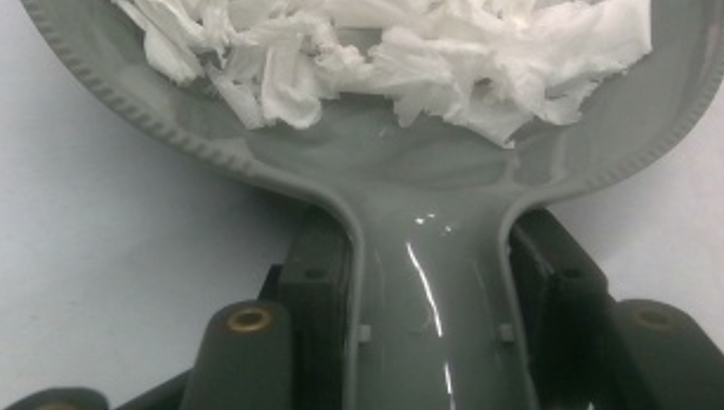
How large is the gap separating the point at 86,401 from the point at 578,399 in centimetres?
6.8

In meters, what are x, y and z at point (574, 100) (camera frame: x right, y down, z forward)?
(0.053, -0.026, 0.127)

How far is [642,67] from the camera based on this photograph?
0.421ft

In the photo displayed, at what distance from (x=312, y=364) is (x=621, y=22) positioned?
11.0 centimetres

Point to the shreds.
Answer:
[380, 29]

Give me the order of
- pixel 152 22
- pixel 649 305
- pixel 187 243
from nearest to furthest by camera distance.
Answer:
pixel 649 305
pixel 152 22
pixel 187 243

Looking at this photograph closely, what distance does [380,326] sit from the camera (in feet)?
0.27

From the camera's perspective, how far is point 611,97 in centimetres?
12.5

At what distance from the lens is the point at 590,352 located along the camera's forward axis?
0.07 metres

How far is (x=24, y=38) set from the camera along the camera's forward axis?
5.58 inches

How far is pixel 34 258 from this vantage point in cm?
11.8

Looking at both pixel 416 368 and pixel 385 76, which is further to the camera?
pixel 385 76

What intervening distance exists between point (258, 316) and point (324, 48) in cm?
6.3

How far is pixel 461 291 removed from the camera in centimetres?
8.5

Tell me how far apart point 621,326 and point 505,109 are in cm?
6.6

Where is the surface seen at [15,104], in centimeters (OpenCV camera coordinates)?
(-8.9, -2.6, 13.3)

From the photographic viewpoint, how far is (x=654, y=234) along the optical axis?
15.0 centimetres
